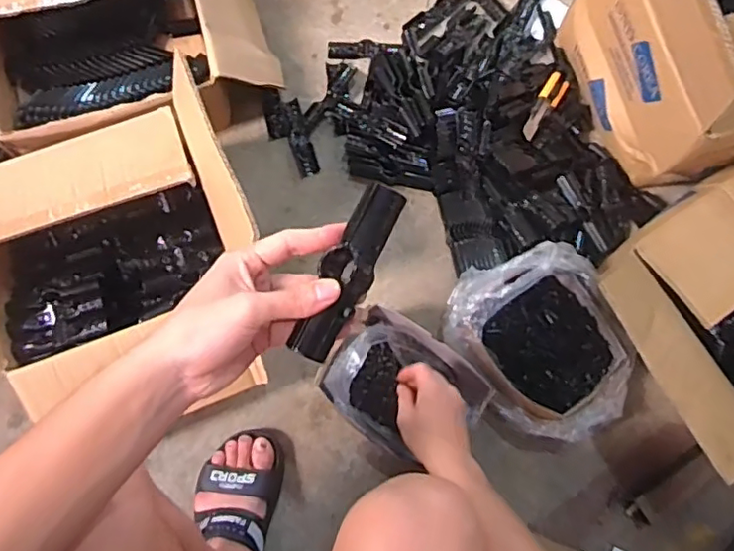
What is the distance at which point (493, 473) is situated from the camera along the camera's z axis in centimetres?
84.7

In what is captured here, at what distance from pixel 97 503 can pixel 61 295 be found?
48.3cm

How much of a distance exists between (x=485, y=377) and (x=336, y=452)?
23.6 cm

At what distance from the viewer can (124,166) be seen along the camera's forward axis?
0.774m

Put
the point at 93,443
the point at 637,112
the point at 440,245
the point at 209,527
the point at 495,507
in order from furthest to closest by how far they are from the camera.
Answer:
the point at 440,245, the point at 637,112, the point at 209,527, the point at 495,507, the point at 93,443

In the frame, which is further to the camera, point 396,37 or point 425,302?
point 396,37

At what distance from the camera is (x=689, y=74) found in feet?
2.283

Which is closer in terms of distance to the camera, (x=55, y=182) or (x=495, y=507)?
(x=495, y=507)

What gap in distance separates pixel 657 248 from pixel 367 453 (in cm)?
48.0

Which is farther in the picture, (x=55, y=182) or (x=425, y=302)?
(x=425, y=302)

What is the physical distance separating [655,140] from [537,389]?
37.4 centimetres

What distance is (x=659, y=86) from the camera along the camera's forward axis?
30.72 inches

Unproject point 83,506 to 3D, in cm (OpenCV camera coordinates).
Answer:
(-18.5, 15.1, 38.7)

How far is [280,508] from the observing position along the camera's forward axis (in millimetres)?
844

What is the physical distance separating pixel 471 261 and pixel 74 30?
0.727 meters

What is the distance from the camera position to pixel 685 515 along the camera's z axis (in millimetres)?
875

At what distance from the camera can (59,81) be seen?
88.9 centimetres

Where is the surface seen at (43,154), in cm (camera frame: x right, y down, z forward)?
(-44.4, -16.6, 81.3)

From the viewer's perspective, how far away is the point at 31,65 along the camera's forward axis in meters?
0.929

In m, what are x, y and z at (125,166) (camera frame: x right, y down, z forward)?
(-0.314, -0.141, 0.774)

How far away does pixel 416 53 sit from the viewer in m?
0.982

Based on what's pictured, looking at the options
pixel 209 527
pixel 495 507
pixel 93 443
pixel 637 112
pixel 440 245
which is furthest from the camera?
pixel 440 245

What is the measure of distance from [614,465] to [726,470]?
22.4 centimetres
